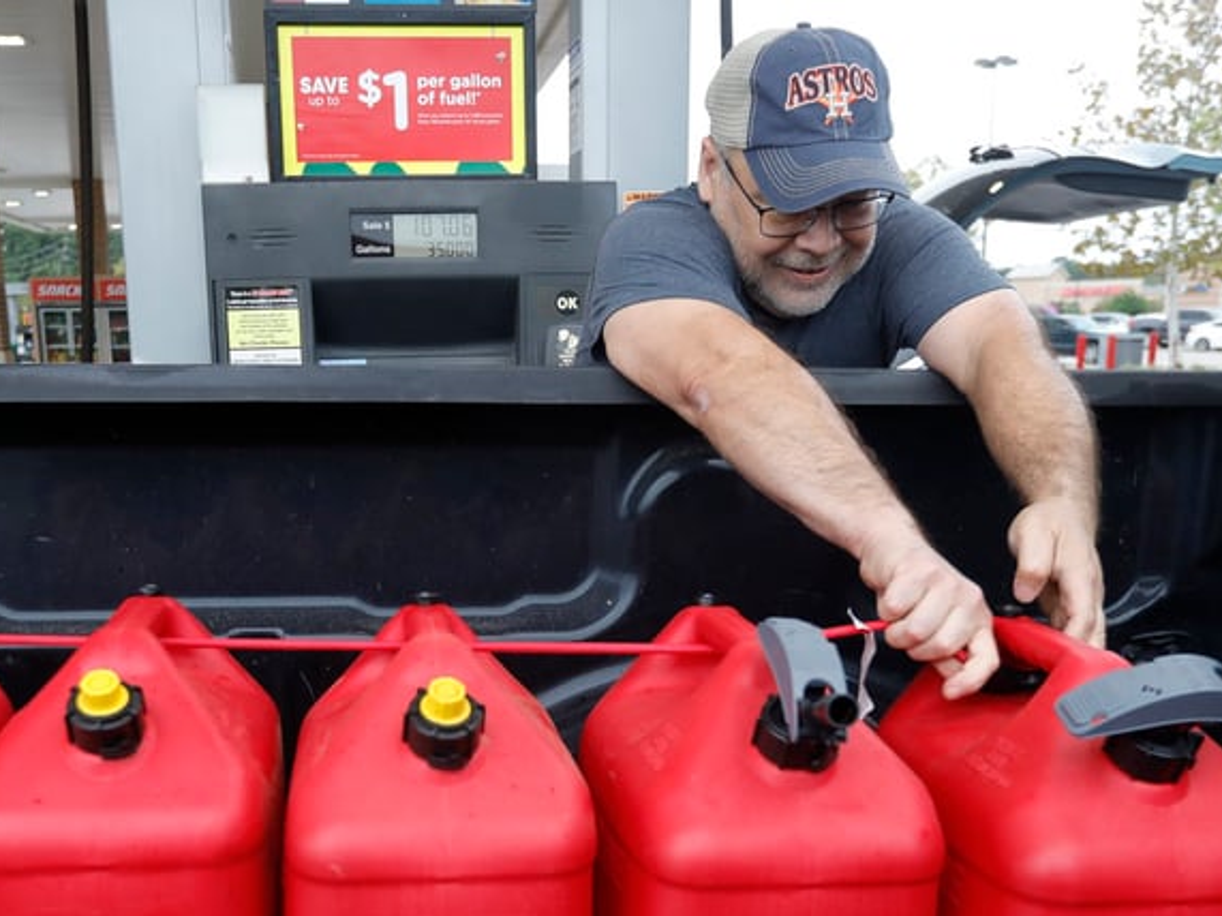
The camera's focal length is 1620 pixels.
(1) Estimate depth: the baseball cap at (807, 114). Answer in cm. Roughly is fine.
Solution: Somewhere near 150 cm.
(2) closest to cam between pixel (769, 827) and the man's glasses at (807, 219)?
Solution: The nearer one is pixel (769, 827).
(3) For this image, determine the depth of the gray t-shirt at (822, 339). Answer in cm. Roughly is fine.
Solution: Roughly 167 cm from the viewpoint.
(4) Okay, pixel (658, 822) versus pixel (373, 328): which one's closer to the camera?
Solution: The nearer one is pixel (658, 822).
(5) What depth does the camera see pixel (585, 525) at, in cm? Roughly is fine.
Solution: 143 cm or so.
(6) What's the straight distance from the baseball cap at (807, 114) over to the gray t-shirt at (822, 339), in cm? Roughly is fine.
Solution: Somewhere around 25 cm.
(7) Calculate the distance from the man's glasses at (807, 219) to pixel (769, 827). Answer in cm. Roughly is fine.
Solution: 73 cm or so.
